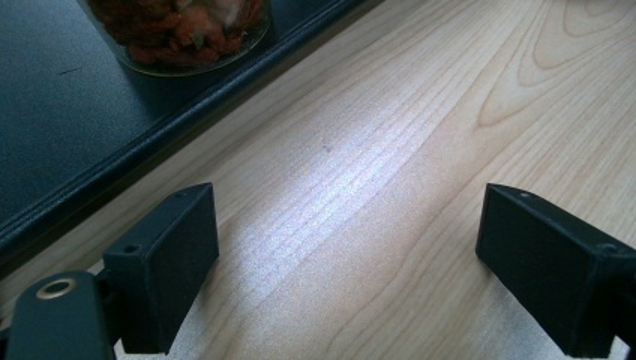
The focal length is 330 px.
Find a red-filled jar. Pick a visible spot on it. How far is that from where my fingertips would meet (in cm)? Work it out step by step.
Where the fingertips would meet: pixel (345, 201), depth ≈ 11.4 cm
Red-filled jar: pixel (173, 38), depth ≈ 10.7 cm
Forward = object depth − fingertip depth = 10.7 − 11.4 = -0.7 cm
Right of the fingertips ≈ -5.7 cm
Down from the fingertips ≈ -5.4 cm
Straight-line distance = √(forward² + right² + down²) = √((-0.7)² + (-5.7)² + (-5.4)²) = 7.9 cm
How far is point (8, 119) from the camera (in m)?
0.115
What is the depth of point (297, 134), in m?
0.122
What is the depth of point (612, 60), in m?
0.139
